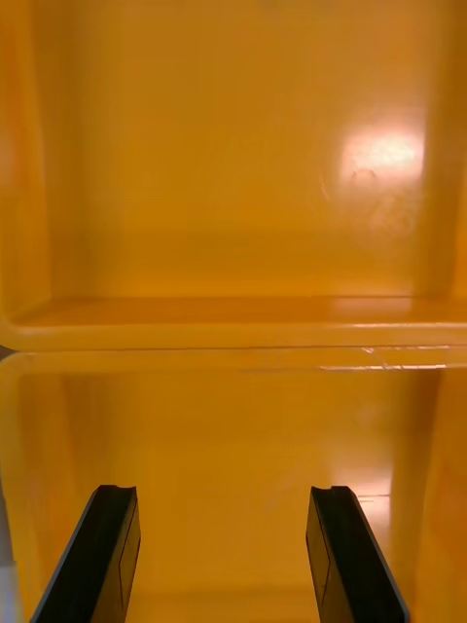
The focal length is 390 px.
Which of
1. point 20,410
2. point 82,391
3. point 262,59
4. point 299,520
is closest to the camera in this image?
point 20,410

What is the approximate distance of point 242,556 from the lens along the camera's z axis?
33.5cm

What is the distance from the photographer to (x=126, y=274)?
282mm

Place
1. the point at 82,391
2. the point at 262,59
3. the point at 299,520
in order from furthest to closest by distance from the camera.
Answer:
the point at 299,520, the point at 82,391, the point at 262,59

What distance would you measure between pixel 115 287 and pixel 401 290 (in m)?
0.217

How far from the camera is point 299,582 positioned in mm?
344

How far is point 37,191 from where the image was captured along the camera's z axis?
0.262 meters

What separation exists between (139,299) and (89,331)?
6.6 cm

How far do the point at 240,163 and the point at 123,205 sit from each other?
88 mm

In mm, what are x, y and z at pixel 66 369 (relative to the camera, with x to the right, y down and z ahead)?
(-94, 35, 227)

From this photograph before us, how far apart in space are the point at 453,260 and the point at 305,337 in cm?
15.0

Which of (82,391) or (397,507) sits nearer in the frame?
(82,391)

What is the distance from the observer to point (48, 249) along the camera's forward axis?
274mm

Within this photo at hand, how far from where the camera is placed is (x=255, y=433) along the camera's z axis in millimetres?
312

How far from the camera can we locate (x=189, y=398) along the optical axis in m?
0.303

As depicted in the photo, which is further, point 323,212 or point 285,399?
point 285,399

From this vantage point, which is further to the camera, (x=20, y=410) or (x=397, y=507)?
(x=397, y=507)

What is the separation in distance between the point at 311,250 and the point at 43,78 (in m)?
0.218

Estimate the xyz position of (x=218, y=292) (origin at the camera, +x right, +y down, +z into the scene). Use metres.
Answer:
(-0.005, -0.014, 0.287)

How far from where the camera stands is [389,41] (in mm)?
257

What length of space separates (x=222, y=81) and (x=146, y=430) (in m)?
0.263

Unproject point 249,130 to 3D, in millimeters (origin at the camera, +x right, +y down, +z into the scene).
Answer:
(17, -125, 265)

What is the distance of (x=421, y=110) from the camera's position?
26.8cm
